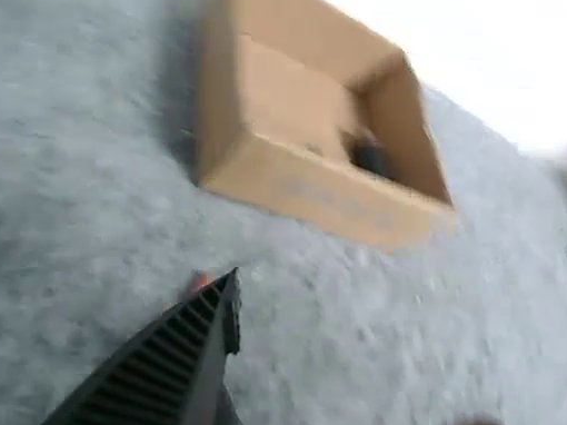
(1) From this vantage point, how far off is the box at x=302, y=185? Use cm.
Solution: Roughly 26.4 centimetres from the viewpoint.
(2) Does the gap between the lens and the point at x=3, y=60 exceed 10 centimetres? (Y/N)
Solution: Y.
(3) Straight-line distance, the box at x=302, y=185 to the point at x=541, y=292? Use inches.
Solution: approx 10.8 inches
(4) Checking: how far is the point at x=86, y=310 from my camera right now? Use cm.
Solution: Somewhere near 19.8 centimetres.
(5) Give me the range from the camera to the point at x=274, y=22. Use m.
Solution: Roughly 0.349 metres.
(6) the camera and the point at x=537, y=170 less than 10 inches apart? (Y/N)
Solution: N.
